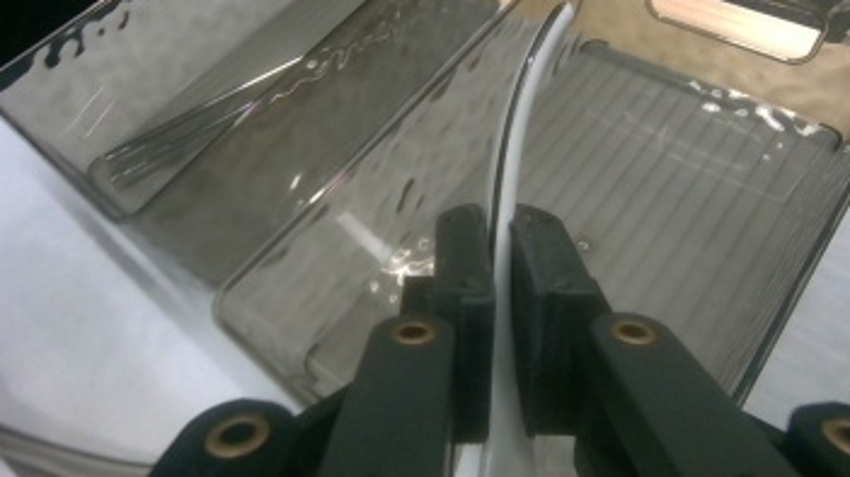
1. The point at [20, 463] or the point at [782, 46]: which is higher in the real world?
the point at [782, 46]
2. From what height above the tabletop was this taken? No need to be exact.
235 mm
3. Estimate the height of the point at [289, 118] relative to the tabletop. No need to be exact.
58 mm
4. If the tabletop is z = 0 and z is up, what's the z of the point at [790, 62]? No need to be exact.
32 mm
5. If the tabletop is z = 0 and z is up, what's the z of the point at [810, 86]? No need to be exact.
23 mm
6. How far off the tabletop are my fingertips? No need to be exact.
135 mm
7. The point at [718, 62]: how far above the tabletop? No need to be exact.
17 mm
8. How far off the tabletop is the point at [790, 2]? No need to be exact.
62 mm
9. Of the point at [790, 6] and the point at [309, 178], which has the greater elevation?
the point at [790, 6]
